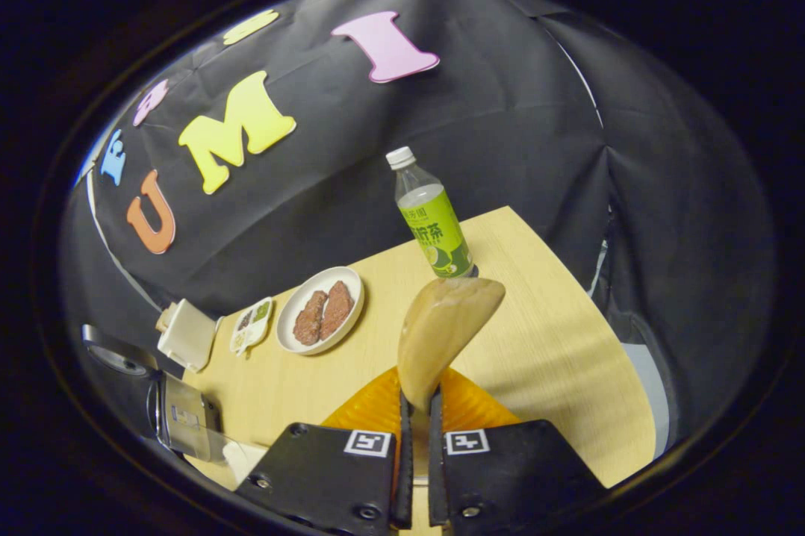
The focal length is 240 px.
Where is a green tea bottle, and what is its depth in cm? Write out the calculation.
Location: (431, 222)
Endpoints: (407, 223), (451, 204)
Size in pixels = sqrt((451 - 407)**2 + (223 - 204)**2) = 48 px
Physical size ~ 5.7 cm
Depth = focal length * physical size / size in pixels = 240 * 5.7 / 48 = 28.5 cm
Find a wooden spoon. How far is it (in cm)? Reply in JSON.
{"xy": [441, 334], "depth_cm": 8.6}
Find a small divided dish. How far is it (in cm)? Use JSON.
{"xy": [251, 327], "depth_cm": 48.6}
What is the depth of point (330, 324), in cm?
36.8
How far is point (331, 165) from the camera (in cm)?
50.2
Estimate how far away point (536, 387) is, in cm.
18.6
